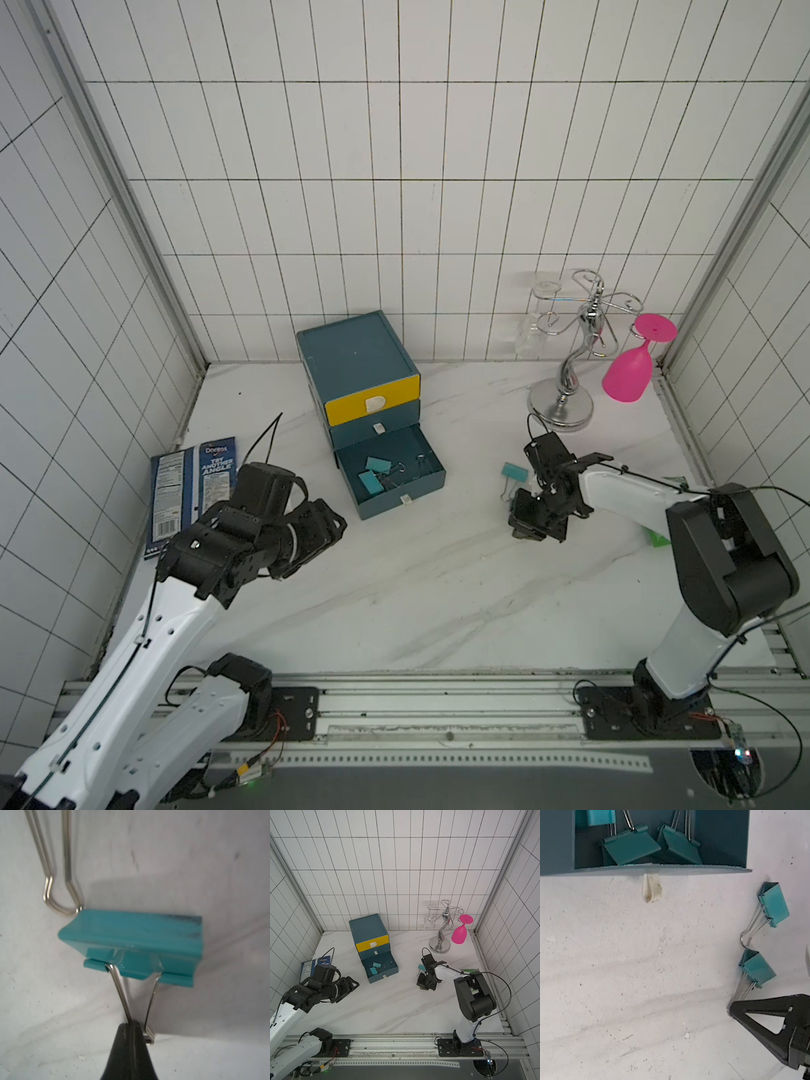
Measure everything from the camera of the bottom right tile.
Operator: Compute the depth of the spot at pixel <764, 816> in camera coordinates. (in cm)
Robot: Roughly 47.8 cm from the viewpoint.
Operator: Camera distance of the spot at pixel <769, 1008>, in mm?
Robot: The depth is 418 mm.
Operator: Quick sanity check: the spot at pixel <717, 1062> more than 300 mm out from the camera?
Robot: yes
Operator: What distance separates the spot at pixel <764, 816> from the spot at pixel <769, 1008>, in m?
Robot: Roughly 0.222 m.
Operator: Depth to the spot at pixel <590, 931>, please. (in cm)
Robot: 28.9 cm or so.
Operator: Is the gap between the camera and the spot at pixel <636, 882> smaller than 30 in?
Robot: yes
